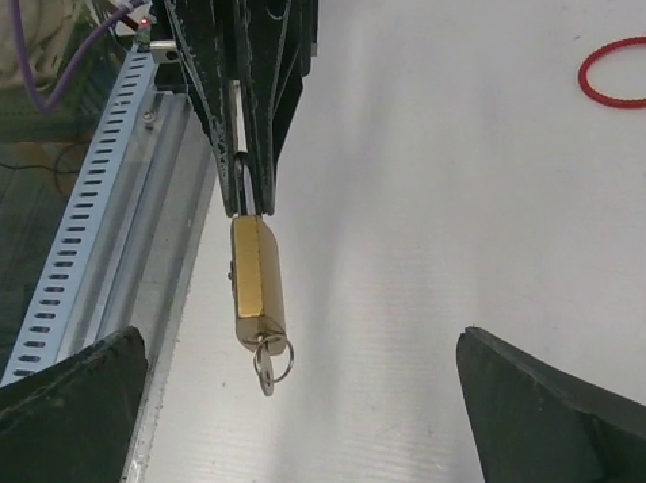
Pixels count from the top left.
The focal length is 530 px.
Operator: What is the length of the small padlock at its widest or tallest, whichever is longer?
a) 4.7 centimeters
b) 8.2 centimeters
c) 14.3 centimeters
Robot: a
